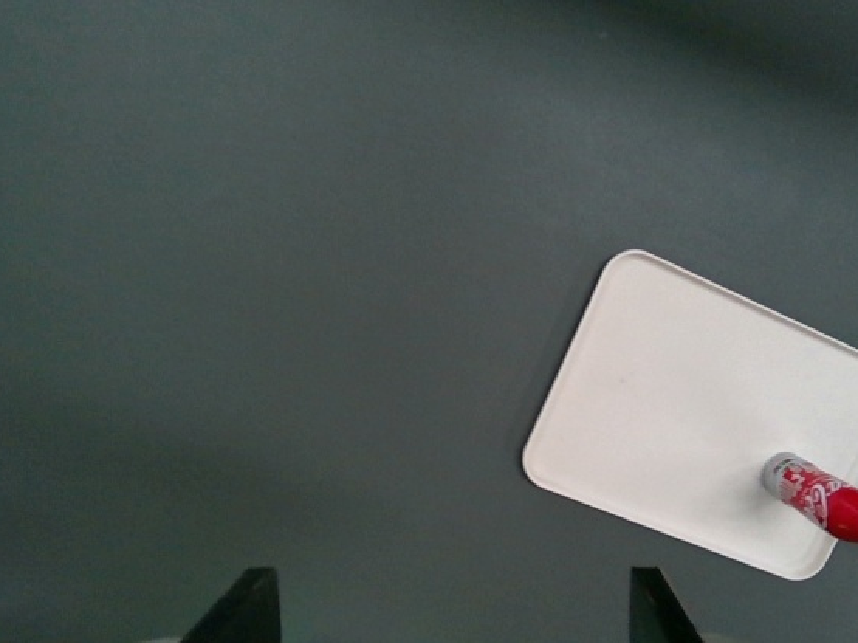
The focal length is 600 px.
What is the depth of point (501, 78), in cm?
55.5
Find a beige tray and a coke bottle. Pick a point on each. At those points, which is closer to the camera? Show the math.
Beige tray: at (680, 419), depth: about 62.7 cm
Coke bottle: at (838, 507), depth: about 52.8 cm
Comparison: 52.8 < 62.7
Answer: coke bottle
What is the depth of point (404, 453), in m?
0.607
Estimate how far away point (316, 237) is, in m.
0.564
